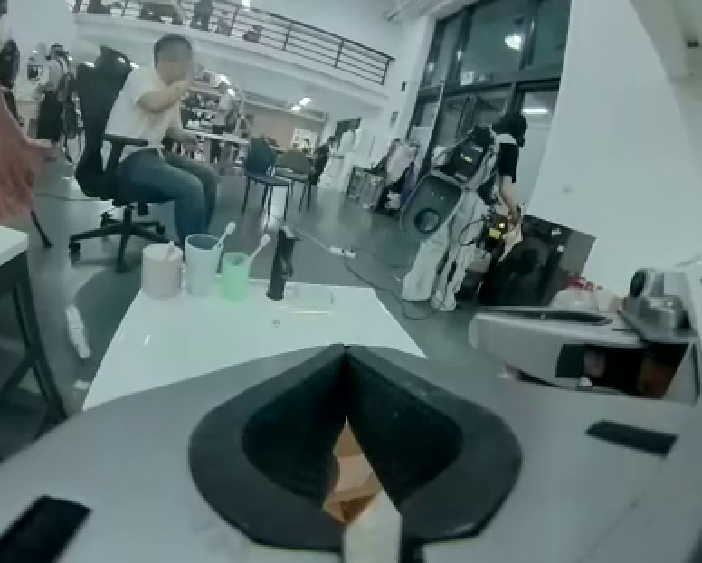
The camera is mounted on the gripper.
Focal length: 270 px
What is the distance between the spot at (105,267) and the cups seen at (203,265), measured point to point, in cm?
About 118.8 cm apart.

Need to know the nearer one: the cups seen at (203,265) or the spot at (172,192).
It looks like the cups seen at (203,265) is nearer.

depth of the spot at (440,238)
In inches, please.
Somewhere near 74.7 in.

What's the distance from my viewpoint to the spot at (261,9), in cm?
369.6 cm.

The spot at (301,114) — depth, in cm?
Estimated at 530.6 cm.

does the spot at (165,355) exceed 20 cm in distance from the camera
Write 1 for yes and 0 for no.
1

